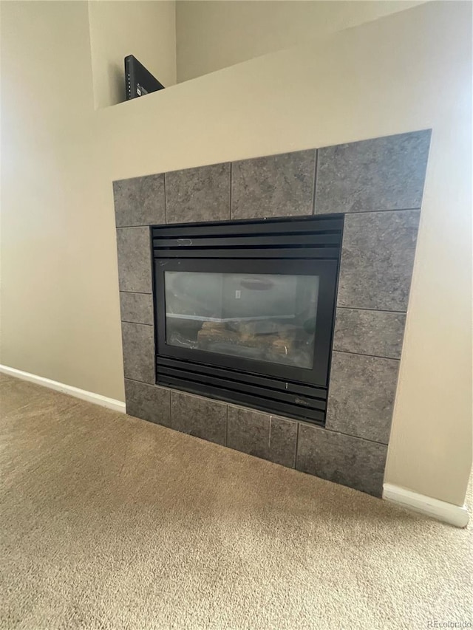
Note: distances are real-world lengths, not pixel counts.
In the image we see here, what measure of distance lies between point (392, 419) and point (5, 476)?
160cm

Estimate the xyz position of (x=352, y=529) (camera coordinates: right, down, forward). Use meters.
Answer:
(0.40, 0.74, 0.93)

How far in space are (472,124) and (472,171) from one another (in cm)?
13

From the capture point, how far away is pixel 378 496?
1.06 m

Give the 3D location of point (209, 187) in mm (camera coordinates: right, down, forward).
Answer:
(-120, -563, 1188)

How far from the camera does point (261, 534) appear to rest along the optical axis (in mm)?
900

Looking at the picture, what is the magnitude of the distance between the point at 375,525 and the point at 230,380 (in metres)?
0.77

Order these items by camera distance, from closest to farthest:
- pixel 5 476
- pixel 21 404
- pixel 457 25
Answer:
pixel 457 25 → pixel 5 476 → pixel 21 404

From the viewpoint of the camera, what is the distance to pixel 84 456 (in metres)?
1.26

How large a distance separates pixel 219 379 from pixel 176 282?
0.55 metres

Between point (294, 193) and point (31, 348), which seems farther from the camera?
point (31, 348)

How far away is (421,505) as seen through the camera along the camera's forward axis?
100cm

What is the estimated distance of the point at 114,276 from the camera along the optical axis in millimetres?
1513

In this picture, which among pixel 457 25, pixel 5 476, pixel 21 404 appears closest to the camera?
pixel 457 25

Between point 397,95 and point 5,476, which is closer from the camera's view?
point 397,95

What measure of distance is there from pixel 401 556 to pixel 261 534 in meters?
0.44

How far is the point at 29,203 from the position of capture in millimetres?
1720

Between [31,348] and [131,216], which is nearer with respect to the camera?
[131,216]

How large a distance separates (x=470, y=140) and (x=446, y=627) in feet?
4.35

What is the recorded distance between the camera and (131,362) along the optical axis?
1560 millimetres

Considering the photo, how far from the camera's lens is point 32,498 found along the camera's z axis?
1023mm

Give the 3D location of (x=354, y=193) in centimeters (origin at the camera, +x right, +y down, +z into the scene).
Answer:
(42, -43, 95)

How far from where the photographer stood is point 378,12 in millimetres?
1340
